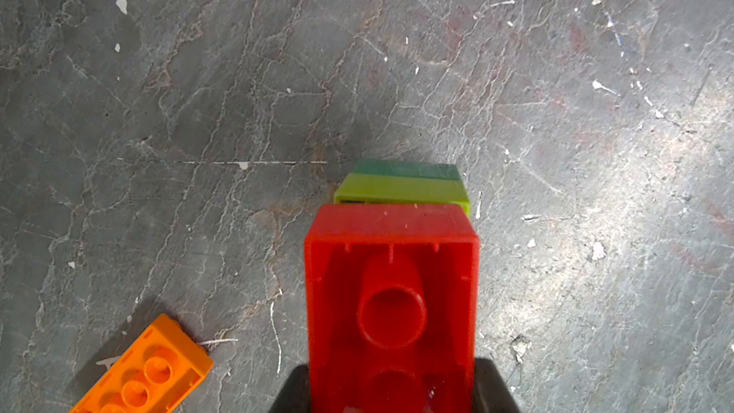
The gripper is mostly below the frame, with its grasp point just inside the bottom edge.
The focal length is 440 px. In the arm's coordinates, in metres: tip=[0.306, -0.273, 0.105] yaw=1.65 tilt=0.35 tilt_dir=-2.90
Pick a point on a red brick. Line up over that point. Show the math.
Red brick: at (391, 314)
Spot straight below the gripper: (393, 393)
Error right in the image ≈ 0.001 m
Error up in the image ≈ 0.025 m
Image right, in the arm's axes = (cos(yaw), sin(yaw)) = (cos(1.65), sin(1.65)) = (-0.079, 0.997)
Image up, in the arm's axes = (-sin(yaw), cos(yaw)) = (-0.997, -0.079)
Move = error right × image right + error up × image up = 0.001 × (-0.079, 0.997) + 0.025 × (-0.997, -0.079) = (-0.025, -0.001) m
Target = tip + move = (0.306, -0.273) + (-0.025, -0.001) = (0.281, -0.274) m
Distance to move = √((-0.025)² + (-0.001)²) = 0.025 m
Lined up to begin with (within 0.02 m)? 0.025 ≥ 0.02, so no
